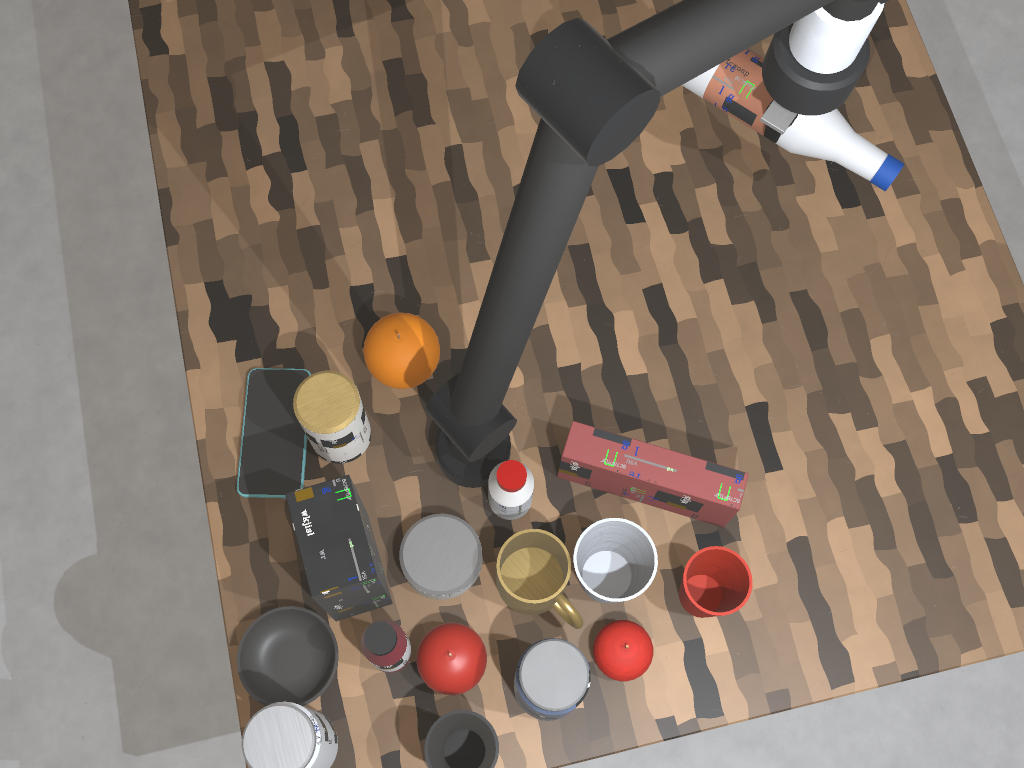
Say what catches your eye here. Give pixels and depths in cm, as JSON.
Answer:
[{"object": "bottle", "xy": [386, 646], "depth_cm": 106.3}]

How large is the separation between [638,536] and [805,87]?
454 millimetres

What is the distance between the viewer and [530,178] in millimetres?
773

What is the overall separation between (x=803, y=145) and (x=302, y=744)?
0.704 m

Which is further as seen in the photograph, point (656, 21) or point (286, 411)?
point (286, 411)

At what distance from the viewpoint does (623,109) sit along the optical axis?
68.2 centimetres

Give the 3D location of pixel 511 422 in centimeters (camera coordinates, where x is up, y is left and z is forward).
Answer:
(-3.7, 0.0, 110.7)

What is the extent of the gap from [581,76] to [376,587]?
1.867 feet

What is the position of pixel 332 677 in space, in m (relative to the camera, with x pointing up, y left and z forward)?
(-0.292, 0.178, 1.140)

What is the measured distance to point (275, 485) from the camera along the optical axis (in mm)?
1223

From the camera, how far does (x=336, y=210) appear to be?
1340mm

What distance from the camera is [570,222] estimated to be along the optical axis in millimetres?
805

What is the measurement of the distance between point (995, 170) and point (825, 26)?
5.287 feet

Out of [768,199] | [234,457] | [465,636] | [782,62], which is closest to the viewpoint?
[782,62]

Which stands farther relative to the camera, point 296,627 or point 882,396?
point 882,396

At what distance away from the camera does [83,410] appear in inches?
83.63

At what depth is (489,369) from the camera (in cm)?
98.8

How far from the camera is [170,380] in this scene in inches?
84.49
